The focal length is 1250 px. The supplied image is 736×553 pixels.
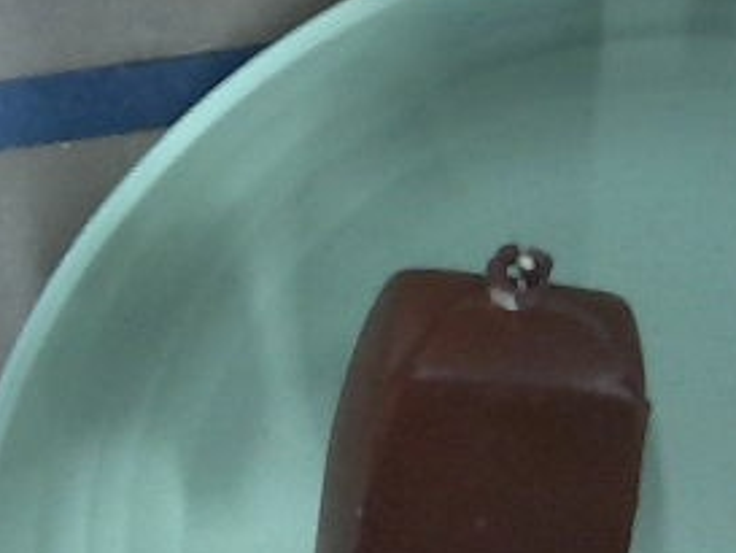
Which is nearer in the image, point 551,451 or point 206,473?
point 551,451

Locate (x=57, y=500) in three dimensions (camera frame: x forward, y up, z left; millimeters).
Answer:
(174, -31, 43)

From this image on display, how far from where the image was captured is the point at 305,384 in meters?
0.184

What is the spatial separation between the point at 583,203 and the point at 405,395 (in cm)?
5.0

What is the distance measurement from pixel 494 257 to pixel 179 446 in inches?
2.10

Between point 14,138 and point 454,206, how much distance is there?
0.210 ft

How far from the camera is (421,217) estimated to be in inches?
7.02

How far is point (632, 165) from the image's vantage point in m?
0.178

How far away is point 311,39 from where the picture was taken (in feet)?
0.489

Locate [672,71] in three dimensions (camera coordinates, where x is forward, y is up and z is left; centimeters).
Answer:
(17.1, 2.8, -4.2)

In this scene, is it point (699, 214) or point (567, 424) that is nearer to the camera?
point (567, 424)

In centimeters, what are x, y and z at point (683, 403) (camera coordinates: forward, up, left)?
(18.8, -1.9, -4.7)

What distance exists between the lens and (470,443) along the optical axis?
0.146 metres

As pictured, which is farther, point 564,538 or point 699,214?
point 699,214

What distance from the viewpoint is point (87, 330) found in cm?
16.2

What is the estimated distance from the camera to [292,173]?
0.552 ft

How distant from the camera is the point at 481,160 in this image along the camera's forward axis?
6.92 inches

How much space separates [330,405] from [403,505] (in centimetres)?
4.0

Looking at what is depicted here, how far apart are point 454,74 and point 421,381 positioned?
45 millimetres

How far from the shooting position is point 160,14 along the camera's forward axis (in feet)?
0.572

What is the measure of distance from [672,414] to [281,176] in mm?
69
